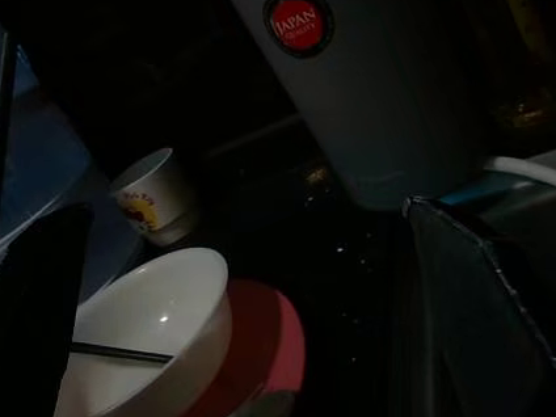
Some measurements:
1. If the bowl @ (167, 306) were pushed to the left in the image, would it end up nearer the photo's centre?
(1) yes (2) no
2
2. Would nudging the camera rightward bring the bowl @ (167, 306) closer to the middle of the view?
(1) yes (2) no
2
